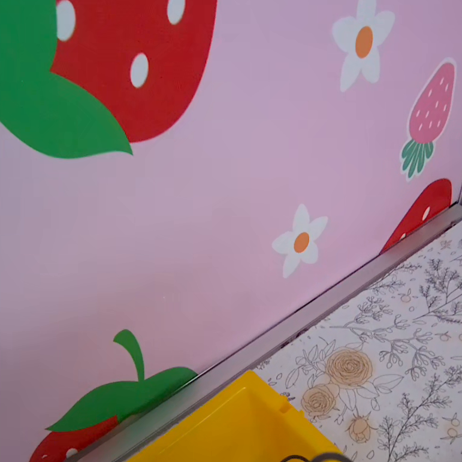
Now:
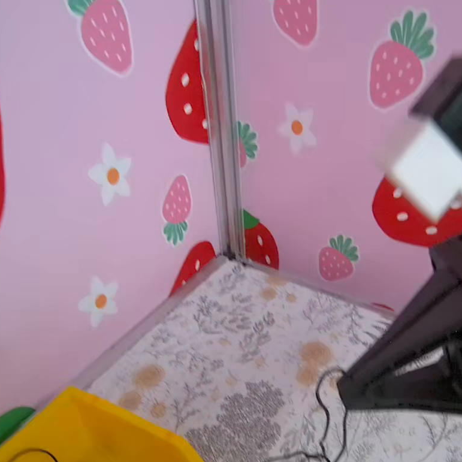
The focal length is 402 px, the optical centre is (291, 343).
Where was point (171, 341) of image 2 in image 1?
[386, 320]
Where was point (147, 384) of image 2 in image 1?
[345, 380]
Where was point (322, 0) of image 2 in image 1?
out of view
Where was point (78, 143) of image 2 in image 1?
out of view
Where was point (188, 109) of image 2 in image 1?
out of view
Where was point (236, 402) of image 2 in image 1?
out of view
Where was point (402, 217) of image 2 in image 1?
out of view
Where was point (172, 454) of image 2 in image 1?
out of view
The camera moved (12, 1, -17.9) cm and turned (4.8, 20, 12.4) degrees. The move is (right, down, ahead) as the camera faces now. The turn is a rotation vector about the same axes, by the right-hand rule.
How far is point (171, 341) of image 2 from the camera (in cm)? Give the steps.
Match in image 1: (386, 320)
Lens distortion: small
With the camera's turn undone = (386, 320) rotated by (-4.8, -20, -12.4) degrees = (241, 350)
Disparity in x = 241 - 171 = 70 px
Pixels from centre = 241 - 291 = -50 px
Depth = (focal length · move right - pixels from centre · move ahead) / disparity = (402 · 12 - (-50) · (-17.9)) / 70 = (4824 - 895) / 70 = 3929 / 70 = 56.1 cm
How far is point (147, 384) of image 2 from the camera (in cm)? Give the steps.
Match in image 1: (345, 380)
Lens distortion: small
With the camera's turn undone = (345, 380) rotated by (-4.8, -20, -12.4) degrees = (215, 418)
Disparity in x = 215 - 147 = 68 px
Pixels from centre = 215 - 291 = -76 px
Depth = (focal length · move right - pixels from centre · move ahead) / disparity = (402 · 12 - (-76) · (-17.9)) / 68 = (4824 - 1360.4) / 68 = 3463.6 / 68 = 50.9 cm
